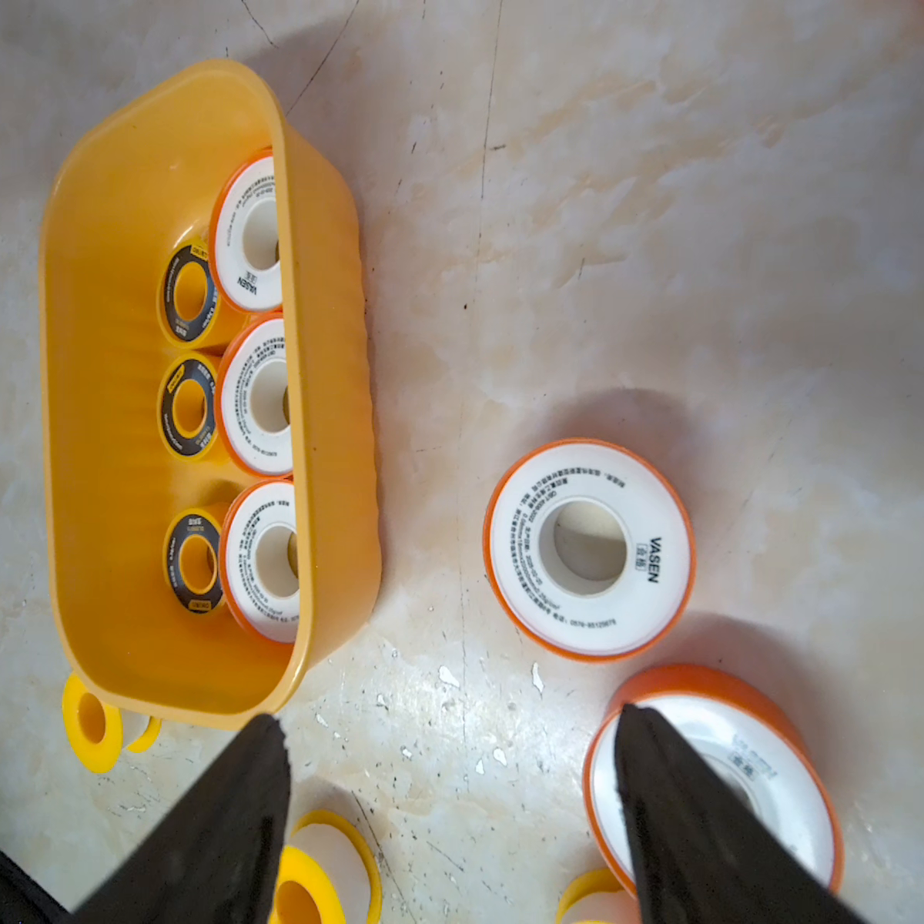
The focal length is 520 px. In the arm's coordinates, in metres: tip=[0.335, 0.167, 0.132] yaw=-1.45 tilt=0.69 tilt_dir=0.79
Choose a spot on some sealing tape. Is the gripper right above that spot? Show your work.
Sealing tape: at (590, 544)
Going straight down, the gripper lands at: (581, 619)
Offset right in the picture ≈ -0.002 m
Offset up in the picture ≈ 0.021 m
Picture right, in the arm's axes = (cos(yaw), sin(yaw)) = (cos(-1.45), sin(-1.45)) = (0.121, -0.993)
Picture up, in the arm's axes = (-sin(yaw), cos(yaw)) = (0.993, 0.121)
Move = offset right × picture right + offset up × picture up = -0.002 × (0.121, -0.993) + 0.021 × (0.993, 0.121) = (0.021, 0.005) m
Goal = tip + move = (0.335, 0.167) + (0.021, 0.005) = (0.356, 0.172) m
Length of the move = √(0.021² + 0.005²) = 0.022 m
Lined up (within 0.02 m)? 0.022 ≥ 0.02, so no
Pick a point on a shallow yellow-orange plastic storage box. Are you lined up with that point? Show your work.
Shallow yellow-orange plastic storage box: at (169, 662)
Going straight down, the gripper lands at: (581, 619)
Offset right in the picture ≈ -0.192 m
Offset up in the picture ≈ -0.038 m
Picture right, in the arm's axes = (cos(yaw), sin(yaw)) = (cos(-1.45), sin(-1.45)) = (0.121, -0.993)
Picture up, in the arm's axes = (-sin(yaw), cos(yaw)) = (0.993, 0.121)
Move = offset right × picture right + offset up × picture up = -0.192 × (0.121, -0.993) + (-0.038) × (0.993, 0.121) = (-0.061, 0.186) m
Goal = tip + move = (0.335, 0.167) + (-0.061, 0.186) = (0.274, 0.353) m
Length of the move = √((-0.061)² + 0.186²) = 0.196 m
Lined up (within 0.02 m)? 0.196 ≥ 0.02, so no
